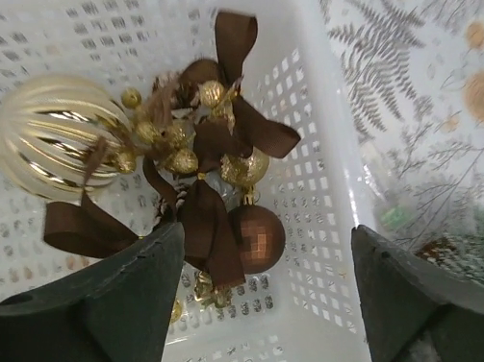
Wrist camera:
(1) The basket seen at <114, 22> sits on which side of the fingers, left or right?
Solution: left
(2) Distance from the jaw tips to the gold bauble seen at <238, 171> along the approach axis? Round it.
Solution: approx. 9cm
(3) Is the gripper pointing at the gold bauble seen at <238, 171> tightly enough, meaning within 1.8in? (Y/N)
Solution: N
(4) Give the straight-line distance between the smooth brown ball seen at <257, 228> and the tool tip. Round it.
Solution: approx. 9cm
